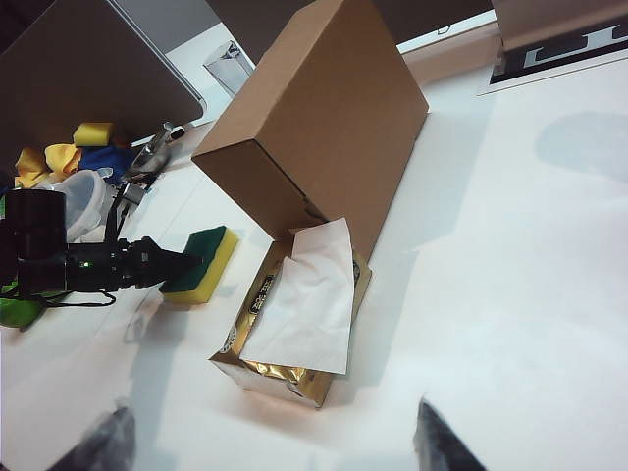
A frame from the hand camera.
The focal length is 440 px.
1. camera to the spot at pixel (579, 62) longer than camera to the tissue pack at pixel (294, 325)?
Yes.
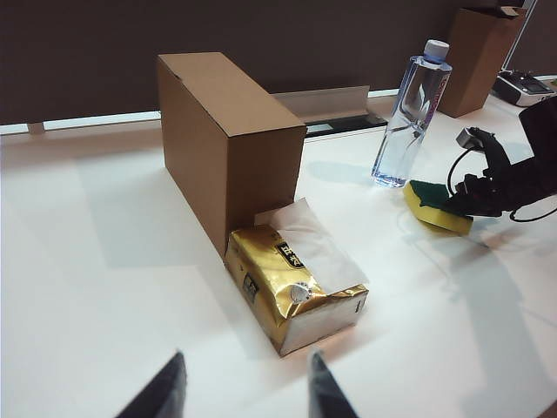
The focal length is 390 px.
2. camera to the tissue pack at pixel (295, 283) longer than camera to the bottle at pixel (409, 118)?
No.
